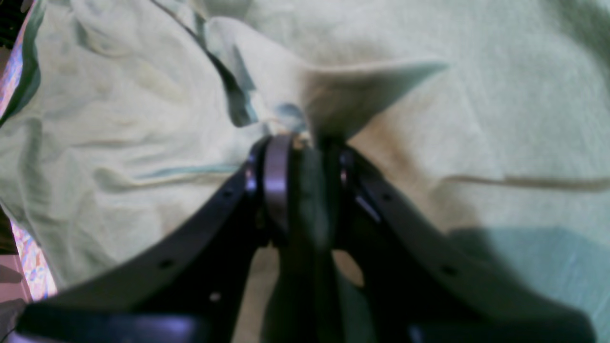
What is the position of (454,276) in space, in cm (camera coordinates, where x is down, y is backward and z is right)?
(2.1, -5.3, 3.0)

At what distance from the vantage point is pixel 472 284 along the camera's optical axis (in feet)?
0.17

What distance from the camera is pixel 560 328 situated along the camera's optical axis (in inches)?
1.58

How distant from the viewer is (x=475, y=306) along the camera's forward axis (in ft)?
0.15

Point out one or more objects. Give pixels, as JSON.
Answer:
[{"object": "fabric", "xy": [362, 95]}]

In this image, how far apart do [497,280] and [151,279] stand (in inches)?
2.73

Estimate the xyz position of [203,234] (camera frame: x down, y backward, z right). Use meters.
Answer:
(0.016, -0.067, -0.026)

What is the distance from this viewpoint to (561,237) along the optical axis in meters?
0.09

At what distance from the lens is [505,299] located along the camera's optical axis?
47 mm

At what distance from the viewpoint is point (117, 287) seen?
0.163 feet

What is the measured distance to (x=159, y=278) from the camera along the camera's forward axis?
0.05 m

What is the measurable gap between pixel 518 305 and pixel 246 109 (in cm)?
12.2

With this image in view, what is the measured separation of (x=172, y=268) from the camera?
0.180 ft
